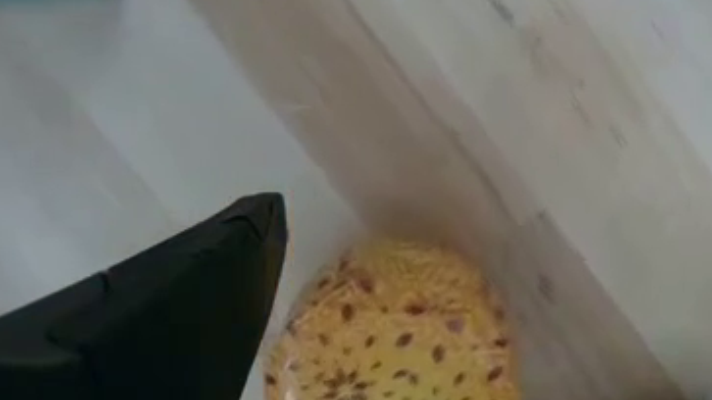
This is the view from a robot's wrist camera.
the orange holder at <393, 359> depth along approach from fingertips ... 24 millimeters
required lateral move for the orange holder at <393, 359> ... left
